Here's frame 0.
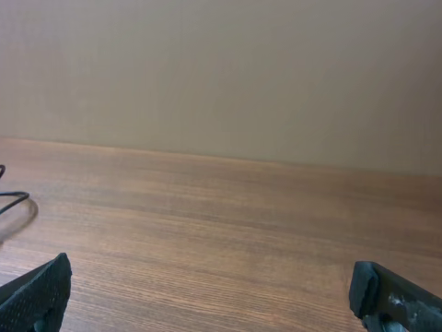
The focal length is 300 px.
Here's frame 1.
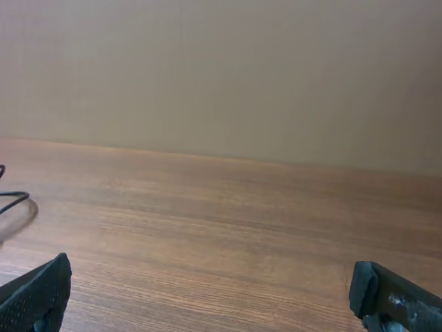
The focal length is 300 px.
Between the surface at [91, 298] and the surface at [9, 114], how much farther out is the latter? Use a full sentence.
The additional distance from the camera to the surface at [9, 114], beyond the surface at [91, 298], is 0.395 m.
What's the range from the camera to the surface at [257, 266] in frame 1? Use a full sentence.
The surface at [257, 266] in frame 1 sits 0.354 m from the camera.
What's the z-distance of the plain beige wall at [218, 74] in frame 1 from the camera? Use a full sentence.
Measured from the camera, the plain beige wall at [218, 74] in frame 1 is 0.581 m away.
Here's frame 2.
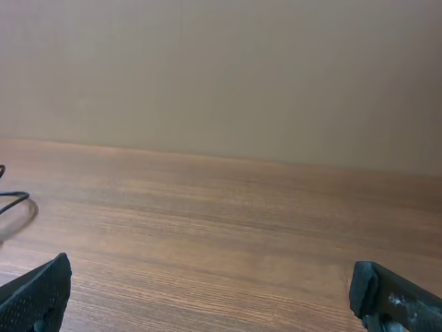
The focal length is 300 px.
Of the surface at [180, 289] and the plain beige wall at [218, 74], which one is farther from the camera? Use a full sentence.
Comparing the surface at [180, 289] and the plain beige wall at [218, 74], the more distant object is the plain beige wall at [218, 74].
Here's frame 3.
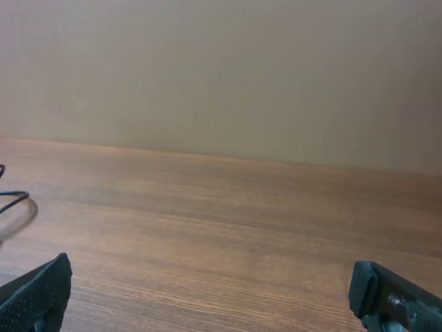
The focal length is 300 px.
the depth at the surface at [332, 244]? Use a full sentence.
Judging by eye, the surface at [332, 244] is 0.392 m from the camera.
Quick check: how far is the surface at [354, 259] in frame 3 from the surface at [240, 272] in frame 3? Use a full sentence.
Measured in 3D, the distance from the surface at [354, 259] in frame 3 to the surface at [240, 272] in frame 3 is 0.143 m.
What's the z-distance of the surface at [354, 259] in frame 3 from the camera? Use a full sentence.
The depth of the surface at [354, 259] in frame 3 is 0.368 m.
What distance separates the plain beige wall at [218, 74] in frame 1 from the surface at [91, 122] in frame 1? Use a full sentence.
The plain beige wall at [218, 74] in frame 1 and the surface at [91, 122] in frame 1 are 0.314 m apart.
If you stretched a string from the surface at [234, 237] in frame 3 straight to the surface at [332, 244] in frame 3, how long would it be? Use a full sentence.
The distance from the surface at [234, 237] in frame 3 to the surface at [332, 244] in frame 3 is 0.129 m.
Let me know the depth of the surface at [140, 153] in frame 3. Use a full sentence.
Along the camera's viewing axis, the surface at [140, 153] in frame 3 is 0.651 m out.
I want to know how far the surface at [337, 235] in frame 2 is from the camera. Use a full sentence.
The depth of the surface at [337, 235] in frame 2 is 0.409 m.
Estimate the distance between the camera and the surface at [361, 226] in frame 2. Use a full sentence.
The camera depth at the surface at [361, 226] in frame 2 is 0.430 m.
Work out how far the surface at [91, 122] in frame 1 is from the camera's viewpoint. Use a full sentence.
The surface at [91, 122] in frame 1 lies at roughly 0.673 m from the camera.
